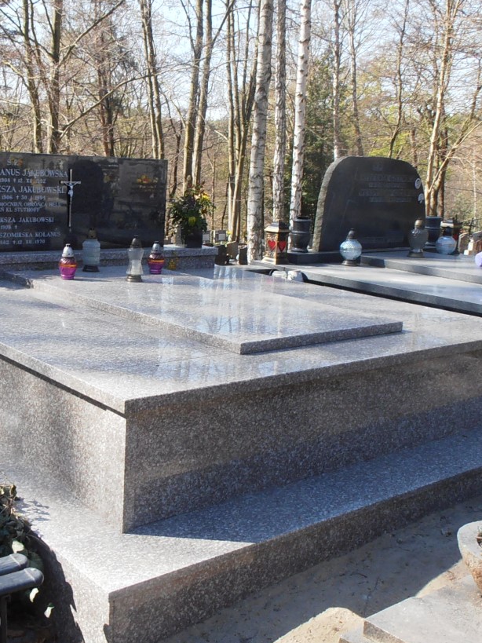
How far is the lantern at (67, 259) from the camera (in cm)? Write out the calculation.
Edge pixels: (68, 242), (68, 279)
Real span ≈ 22.6 cm
Span in pixels = 279 - 242 = 37 px
Focal length ≈ 780 px
Distance from the camera = focal length · real span / span in pixels = 780 · 22.6 / 37 = 476.4 cm
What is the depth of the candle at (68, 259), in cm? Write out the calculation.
Edge pixels: (68, 242), (68, 279)
Real span ≈ 22.6 cm
Span in pixels = 279 - 242 = 37 px
Distance from the camera = focal length · real span / span in pixels = 780 · 22.6 / 37 = 476.4 cm
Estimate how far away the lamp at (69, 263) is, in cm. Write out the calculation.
Edge pixels: (68, 242), (68, 280)
Real span ≈ 22.7 cm
Span in pixels = 280 - 242 = 38 px
Distance from the camera = focal length · real span / span in pixels = 780 · 22.7 / 38 = 465.9 cm
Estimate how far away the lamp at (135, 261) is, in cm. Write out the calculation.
Edge pixels: (136, 237), (133, 281)
Real span ≈ 27.3 cm
Span in pixels = √((136 - 133)² + (281 - 237)²) = 44 px
Distance from the camera = focal length · real span / span in pixels = 780 · 27.3 / 44 = 484.0 cm
